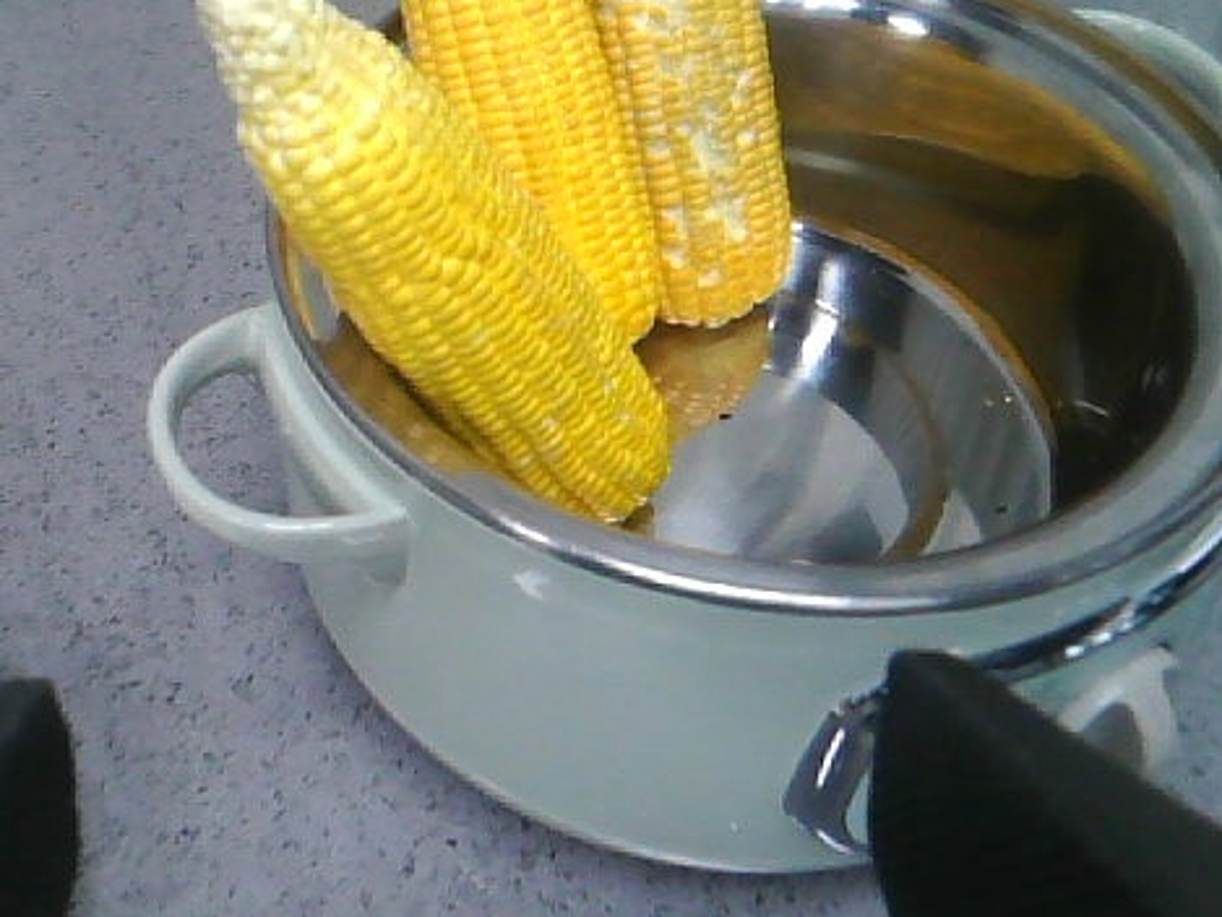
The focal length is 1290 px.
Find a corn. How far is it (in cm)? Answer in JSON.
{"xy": [439, 259], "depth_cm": 26.1}
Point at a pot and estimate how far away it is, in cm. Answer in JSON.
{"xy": [973, 444], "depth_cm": 37.1}
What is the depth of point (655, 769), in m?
0.277
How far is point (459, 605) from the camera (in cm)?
27.0
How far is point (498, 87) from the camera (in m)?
0.328
